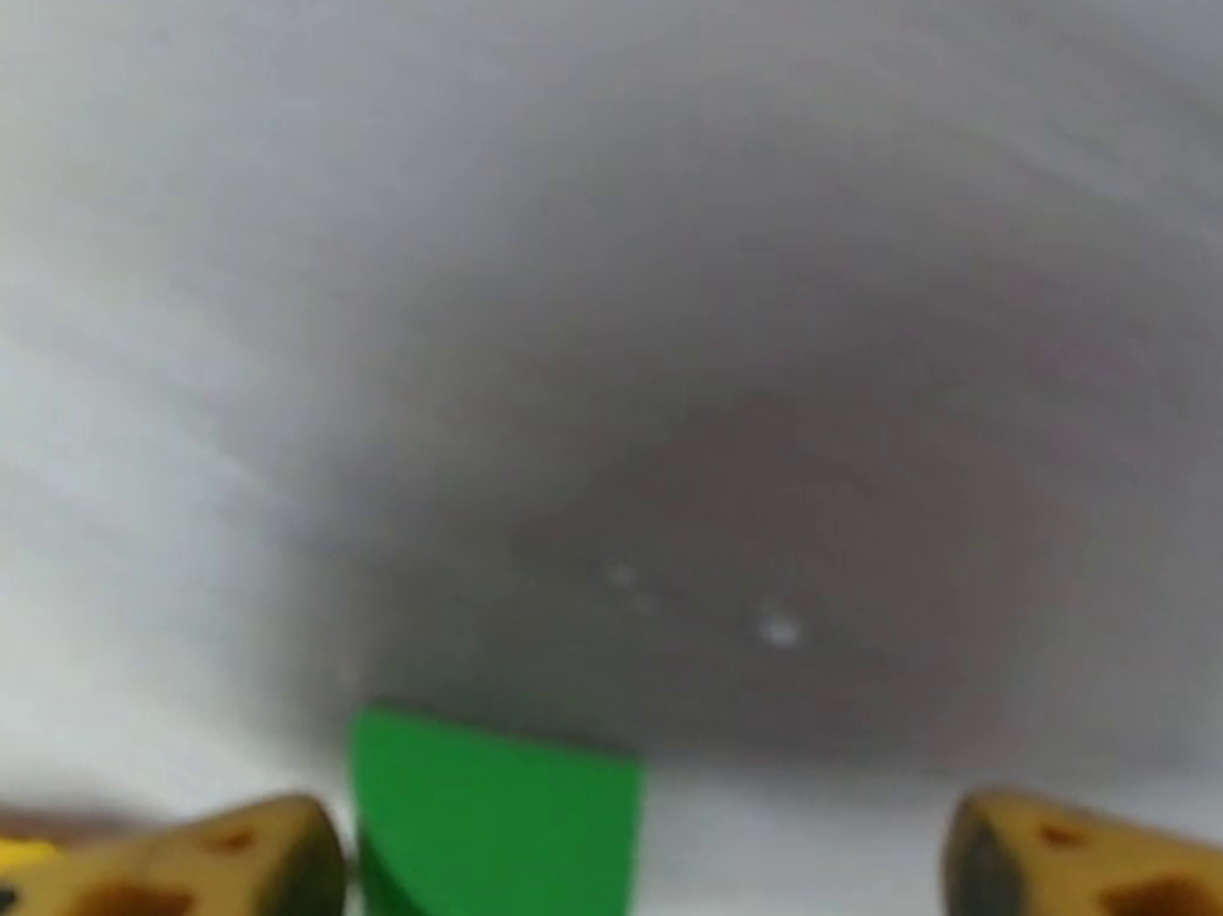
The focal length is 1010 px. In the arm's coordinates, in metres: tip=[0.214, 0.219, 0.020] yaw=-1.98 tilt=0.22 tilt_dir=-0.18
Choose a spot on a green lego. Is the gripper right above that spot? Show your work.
Green lego: at (497, 912)
Where the gripper would land: (680, 779)
Gap right in the image ≈ -0.015 m
Gap up in the image ≈ 0.004 m
Image right, in the arm's axes = (cos(yaw), sin(yaw)) = (cos(-1.98), sin(-1.98)) = (-0.398, -0.917)
Image up, in the arm's axes = (-sin(yaw), cos(yaw)) = (0.917, -0.398)
Move = gap right · image right + gap up · image up = -0.015 · (-0.398, -0.917) + 0.004 · (0.917, -0.398) = (0.010, 0.012) m
Goal = tip + move = (0.214, 0.219) + (0.010, 0.012) = (0.224, 0.231) m
Distance to move = √(0.010² + 0.012²) = 0.016 m
Lined up (within 0.02 m)? 0.016 < 0.02, so yes
